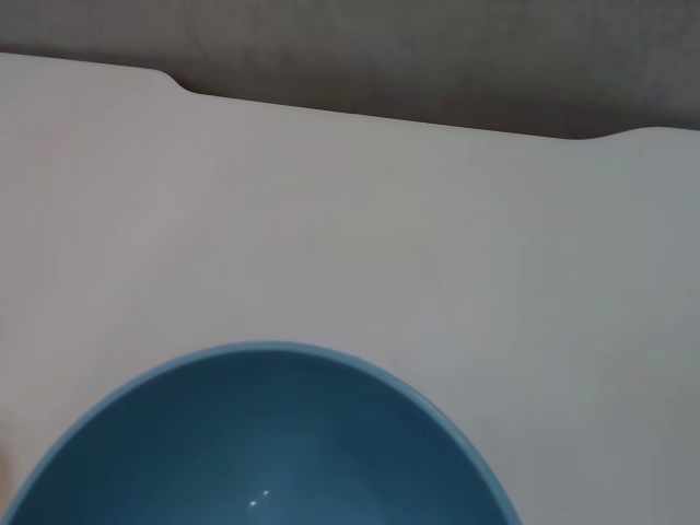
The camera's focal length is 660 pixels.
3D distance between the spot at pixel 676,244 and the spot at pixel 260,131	29 cm
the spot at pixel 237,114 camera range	52 cm
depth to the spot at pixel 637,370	34 cm
